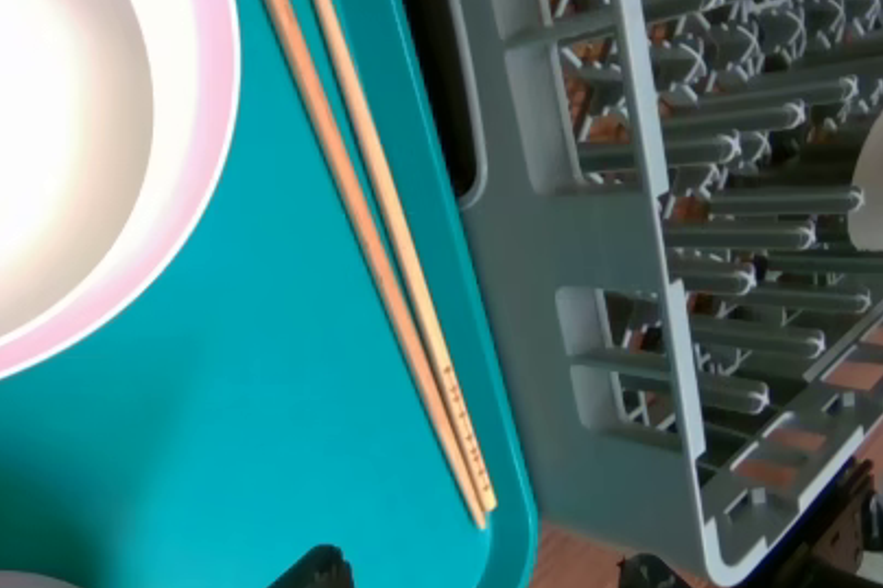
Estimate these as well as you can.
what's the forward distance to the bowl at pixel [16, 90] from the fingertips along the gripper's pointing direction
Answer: roughly 12.2 cm
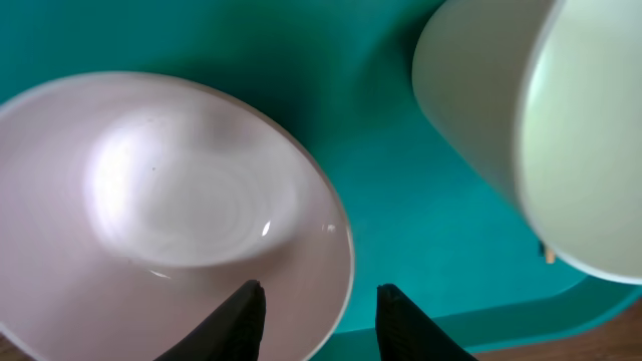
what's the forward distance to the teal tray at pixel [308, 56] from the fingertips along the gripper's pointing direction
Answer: roughly 6.3 cm
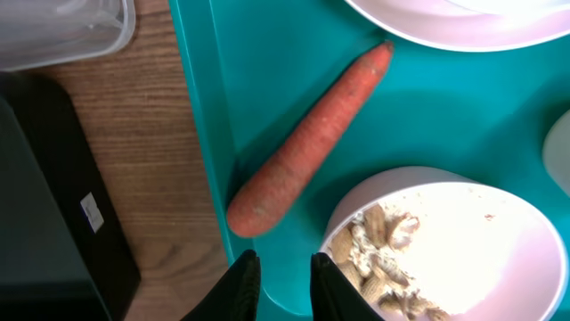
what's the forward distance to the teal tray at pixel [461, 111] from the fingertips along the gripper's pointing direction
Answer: roughly 8.1 cm
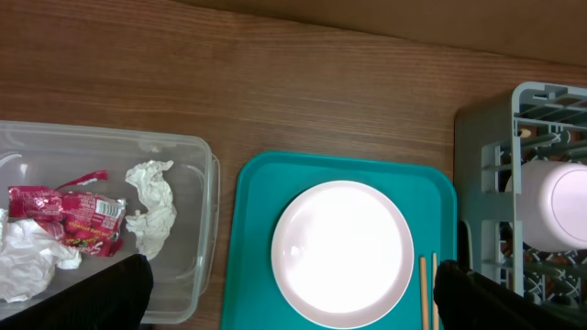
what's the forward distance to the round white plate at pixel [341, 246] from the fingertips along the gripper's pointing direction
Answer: roughly 24.2 cm
